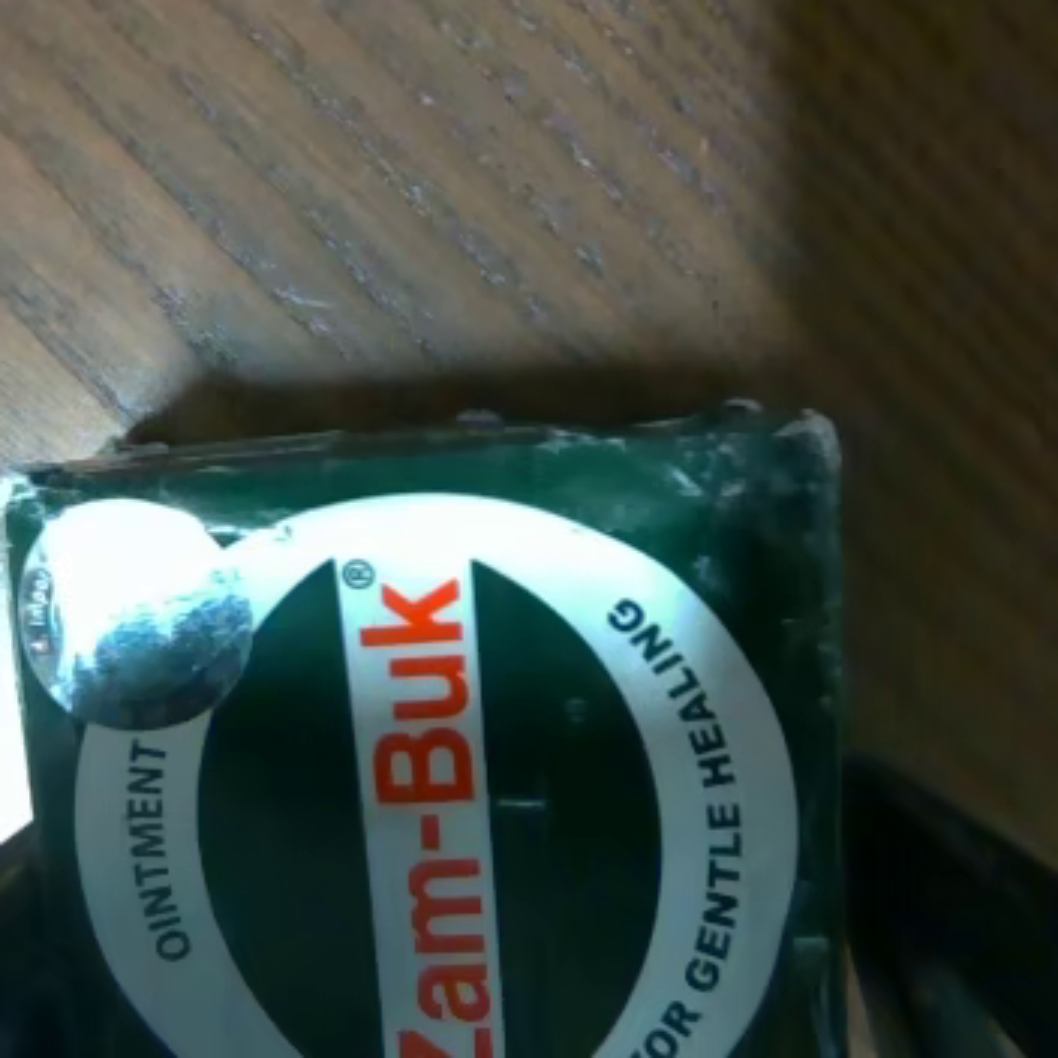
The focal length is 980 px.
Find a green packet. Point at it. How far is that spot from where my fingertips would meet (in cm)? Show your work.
Where the fingertips would meet: pixel (446, 871), depth: about 9.5 cm
Green packet: pixel (428, 665), depth: about 7.0 cm
Forward = object depth - fingertip depth = 7.0 - 9.5 = -2.5 cm
Right of the fingertips: about -0.1 cm
Down from the fingertips: about -2.4 cm
Total distance = sqrt(forward^2 + right^2 + down^2) = sqrt((-2.5)^2 + (-0.1)^2 + (-2.4)^2) = 3.5 cm
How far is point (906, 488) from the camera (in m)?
0.093
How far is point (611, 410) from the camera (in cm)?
9.3
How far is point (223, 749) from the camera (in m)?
0.071
